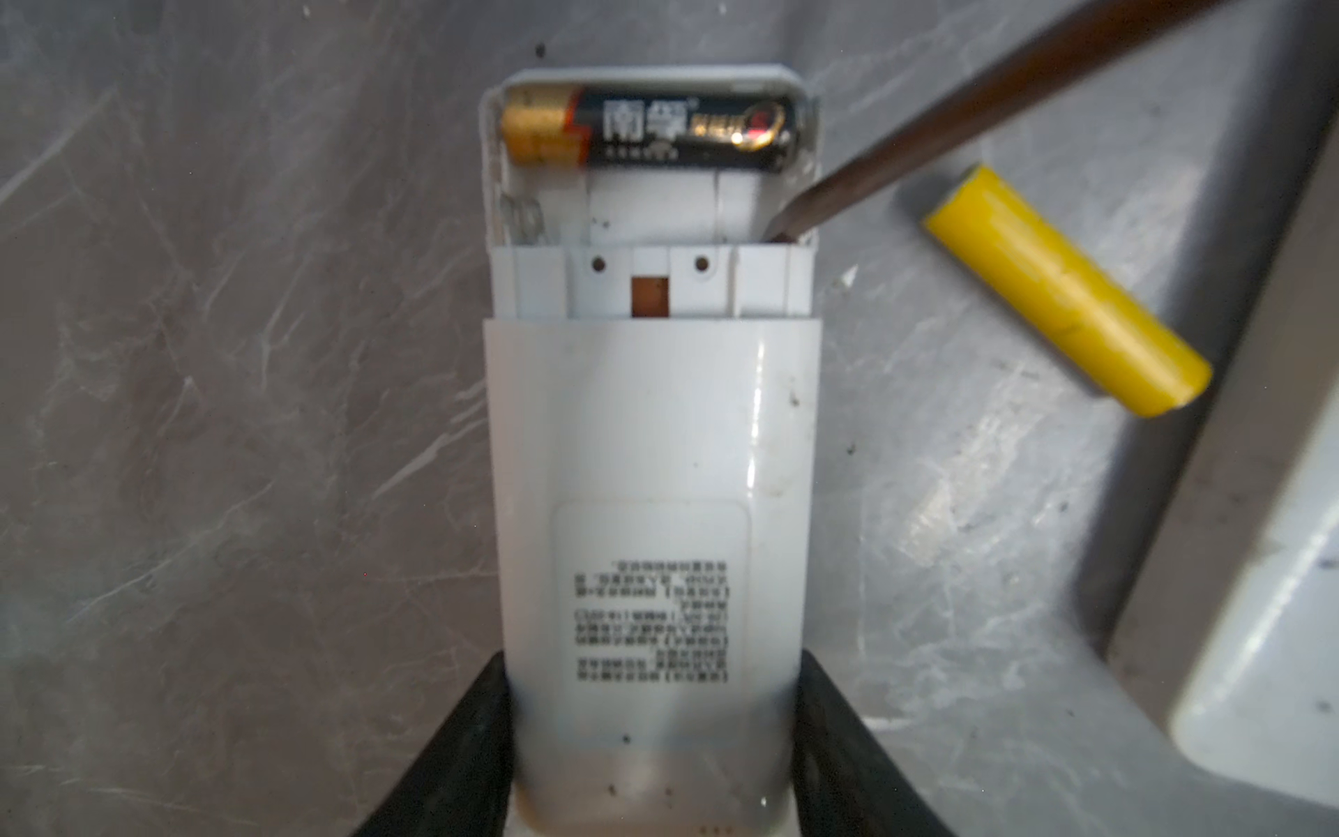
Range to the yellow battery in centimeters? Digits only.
6.8
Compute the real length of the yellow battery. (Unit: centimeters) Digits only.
4.4
